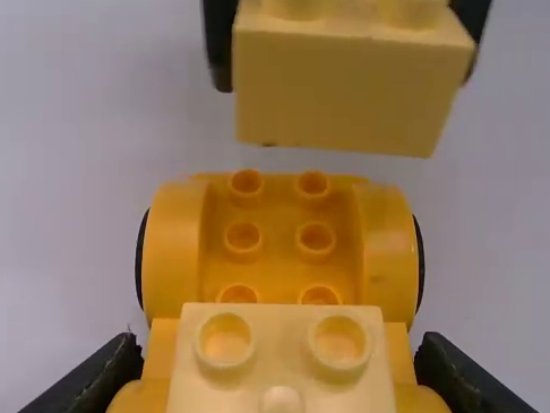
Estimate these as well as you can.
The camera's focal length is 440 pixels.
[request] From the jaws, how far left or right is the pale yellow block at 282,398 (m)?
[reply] right: 0.001 metres
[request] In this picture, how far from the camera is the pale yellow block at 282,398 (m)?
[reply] 0.058 metres
